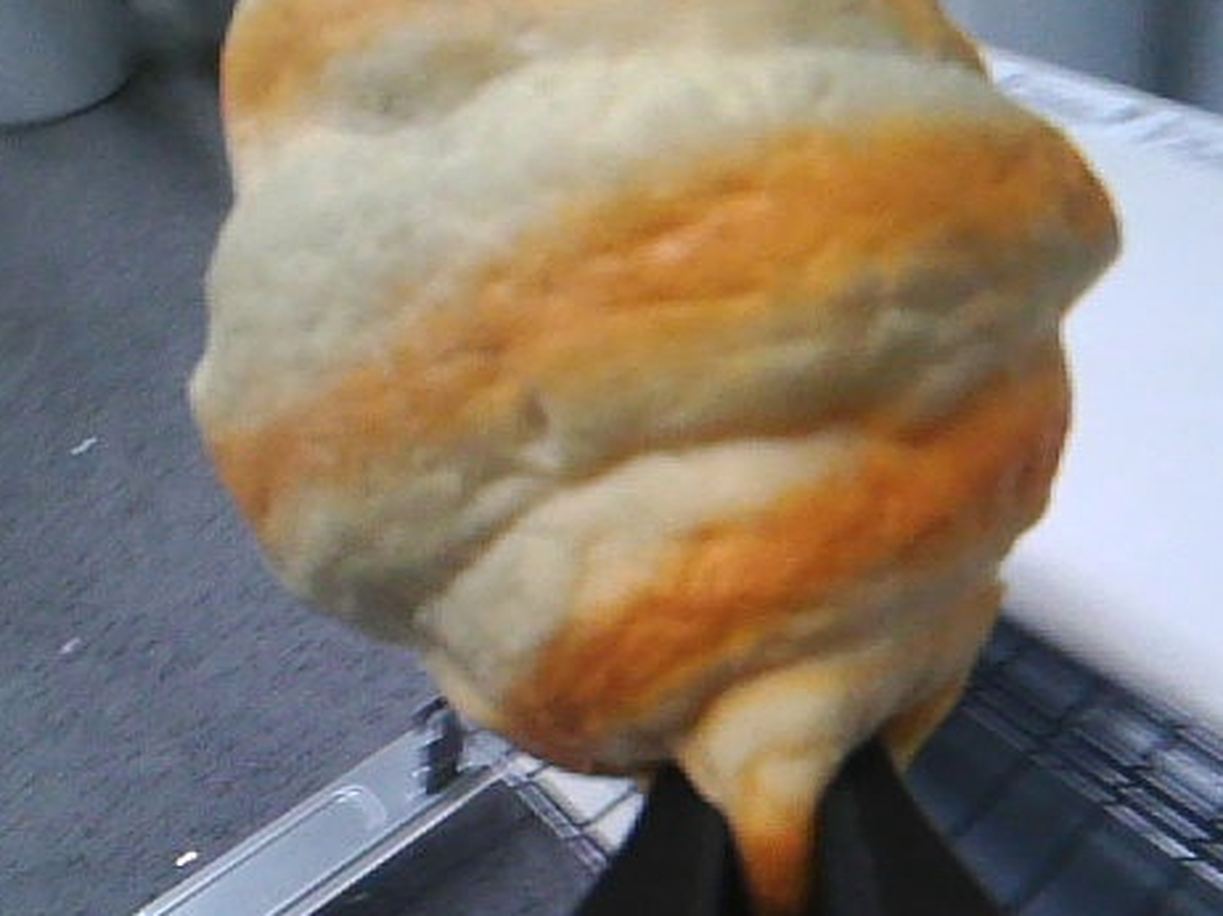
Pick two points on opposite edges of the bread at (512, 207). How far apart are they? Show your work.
Real size ≈ 7.5 cm
Edges: (238, 3), (998, 569)
Apparent size = √((998 − 238)² + (569 − 3)²) = 948 px
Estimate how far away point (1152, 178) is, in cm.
34.5
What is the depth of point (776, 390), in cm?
9.4
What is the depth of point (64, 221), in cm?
76.5
